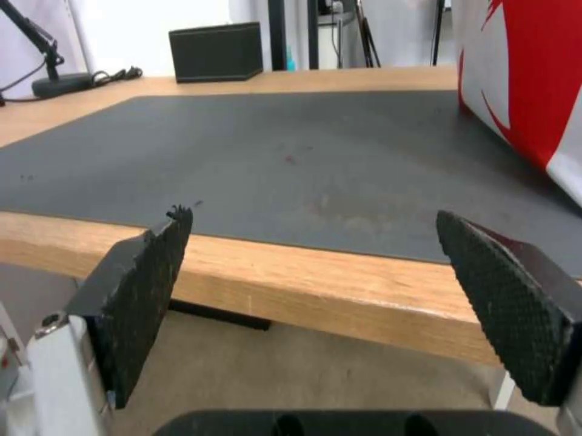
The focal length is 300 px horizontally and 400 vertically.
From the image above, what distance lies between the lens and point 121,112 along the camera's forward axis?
569mm

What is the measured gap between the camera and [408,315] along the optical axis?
16.9 cm

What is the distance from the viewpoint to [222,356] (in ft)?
3.691

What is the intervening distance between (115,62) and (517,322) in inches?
45.07

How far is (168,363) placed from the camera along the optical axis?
3.687 feet

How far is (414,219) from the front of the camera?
221 millimetres

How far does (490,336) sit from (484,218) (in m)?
0.144

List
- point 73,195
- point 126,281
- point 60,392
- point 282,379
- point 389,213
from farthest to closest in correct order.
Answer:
point 282,379 > point 73,195 > point 389,213 > point 126,281 > point 60,392

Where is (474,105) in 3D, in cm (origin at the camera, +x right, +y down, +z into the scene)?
(19.9, -8.9, 32.0)

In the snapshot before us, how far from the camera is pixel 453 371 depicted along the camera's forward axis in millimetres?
996

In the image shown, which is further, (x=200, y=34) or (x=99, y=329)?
(x=200, y=34)

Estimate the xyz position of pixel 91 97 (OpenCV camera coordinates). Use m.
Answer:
(-0.488, -0.214, 0.716)

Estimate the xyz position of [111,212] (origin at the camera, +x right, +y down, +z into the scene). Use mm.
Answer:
(-166, -2, 271)

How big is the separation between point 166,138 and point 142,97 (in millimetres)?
309

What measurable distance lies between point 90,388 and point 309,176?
24.1 centimetres

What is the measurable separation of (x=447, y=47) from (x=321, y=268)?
2.871m

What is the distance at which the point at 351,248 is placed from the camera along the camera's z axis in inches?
8.05

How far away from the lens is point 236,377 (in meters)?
1.051

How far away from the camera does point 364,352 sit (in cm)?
107.9

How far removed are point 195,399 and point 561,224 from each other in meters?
1.057

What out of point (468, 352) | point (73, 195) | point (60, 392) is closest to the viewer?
point (60, 392)

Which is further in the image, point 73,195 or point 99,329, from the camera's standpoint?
point 73,195

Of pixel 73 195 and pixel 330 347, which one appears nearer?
pixel 73 195
